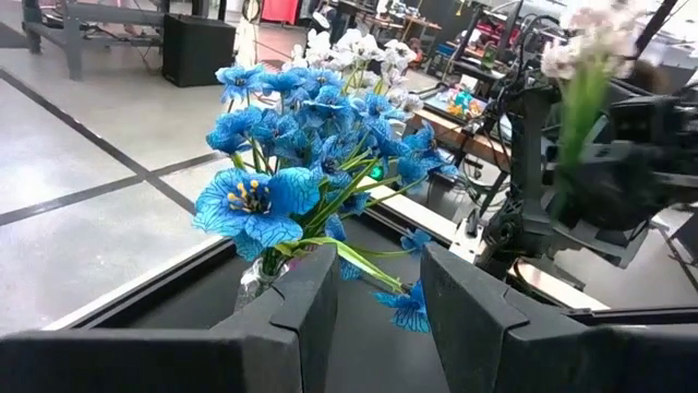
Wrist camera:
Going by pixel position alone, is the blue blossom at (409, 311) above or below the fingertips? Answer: below
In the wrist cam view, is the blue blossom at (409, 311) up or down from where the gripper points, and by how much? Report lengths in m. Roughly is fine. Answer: 0.03 meters down
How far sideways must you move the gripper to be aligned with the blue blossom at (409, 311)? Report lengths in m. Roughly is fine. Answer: 0.01 meters to the right
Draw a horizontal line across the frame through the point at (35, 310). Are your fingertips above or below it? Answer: above
